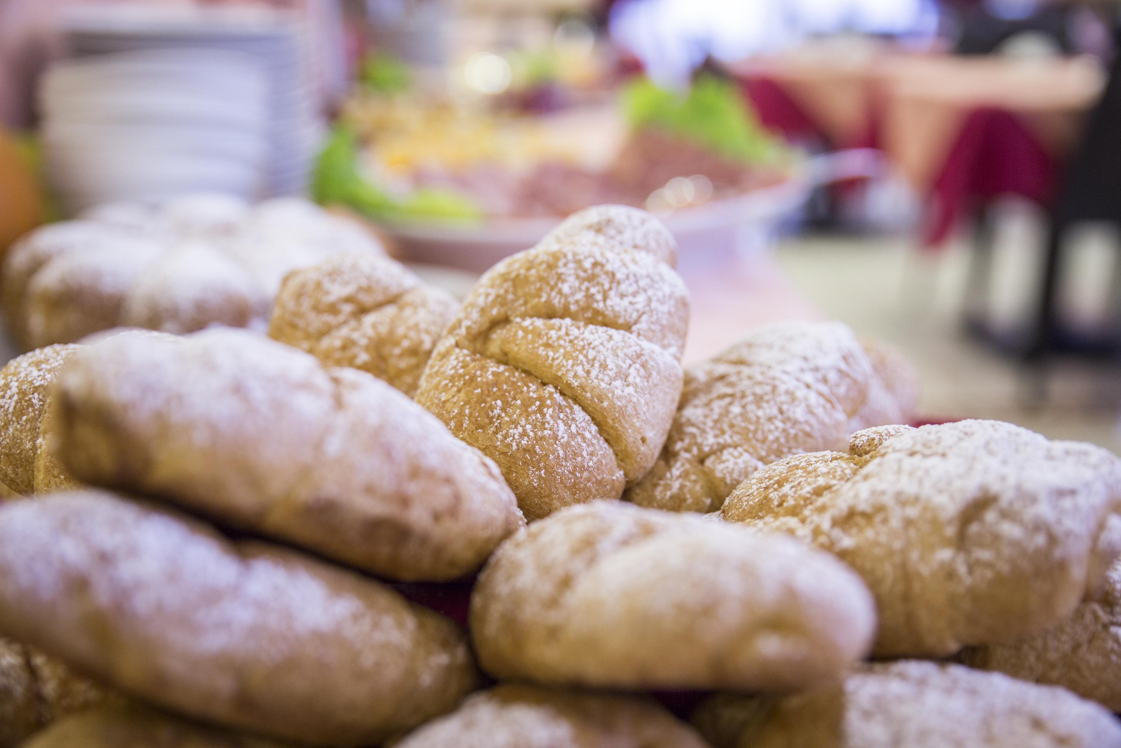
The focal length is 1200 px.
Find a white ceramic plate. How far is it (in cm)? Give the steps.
Pixel: (534, 230)
Endpoints: (399, 247), (803, 203)
Apparent size = √((803 − 399)² + (247 − 203)²) = 406 px
Physical size ≈ 32.6 cm
Depth = focal length × physical size / apparent size = 1200 × 32.6 / 406 = 96.4 cm
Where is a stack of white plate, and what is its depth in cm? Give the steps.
Pixel: (154, 126)
Endpoints: (42, 132), (266, 119)
Apparent size = √((266 − 42)² + (132 − 119)²) = 224 px
Physical size ≈ 17.3 cm
Depth = focal length × physical size / apparent size = 1200 × 17.3 / 224 = 92.7 cm
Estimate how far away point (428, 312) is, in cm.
62.3
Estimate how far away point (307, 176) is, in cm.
110.5
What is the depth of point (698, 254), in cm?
99.1
